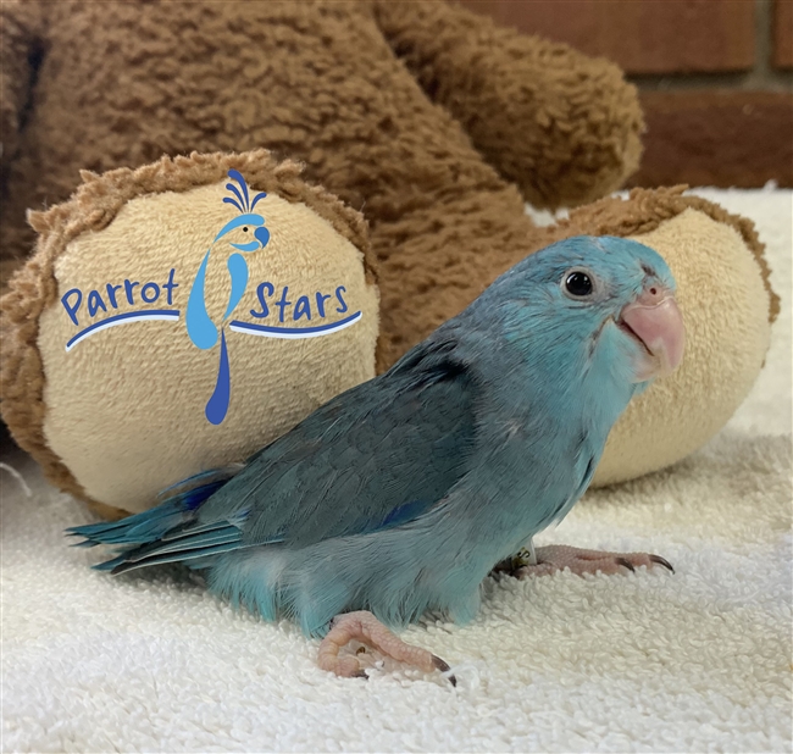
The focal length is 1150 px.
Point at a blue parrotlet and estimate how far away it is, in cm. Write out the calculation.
Location: (430, 461)
Endpoints: (103, 569), (674, 305)
Size in the image = √((674 − 103)² + (569 − 305)²) = 629 px
Physical size ≈ 11.5 cm
Depth = focal length × physical size / size in the image = 1150 × 11.5 / 629 = 21.0 cm
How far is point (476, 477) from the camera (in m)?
0.21
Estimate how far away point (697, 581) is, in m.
0.23
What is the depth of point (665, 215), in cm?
26.4
